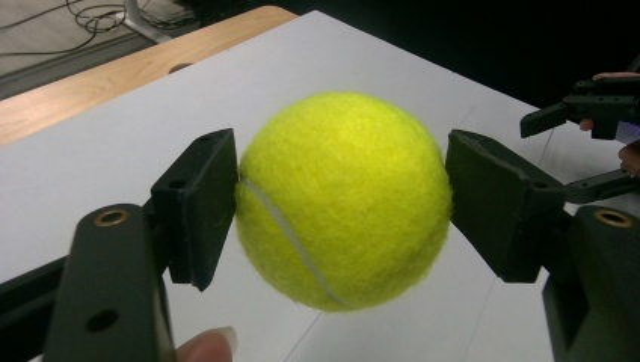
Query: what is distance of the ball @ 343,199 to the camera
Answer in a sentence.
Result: The distance between the lens and the ball @ 343,199 is 6.8 centimetres.
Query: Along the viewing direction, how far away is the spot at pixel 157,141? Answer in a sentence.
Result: From the viewpoint of this photo, the spot at pixel 157,141 is 30.9 centimetres away.
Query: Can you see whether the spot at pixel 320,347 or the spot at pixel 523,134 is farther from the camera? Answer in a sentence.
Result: Looking at the spot at pixel 320,347 and the spot at pixel 523,134, the one further back is the spot at pixel 523,134.
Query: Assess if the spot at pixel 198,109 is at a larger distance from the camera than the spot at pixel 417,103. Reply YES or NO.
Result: NO
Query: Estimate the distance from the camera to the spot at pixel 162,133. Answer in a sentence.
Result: The depth at the spot at pixel 162,133 is 31.6 centimetres.
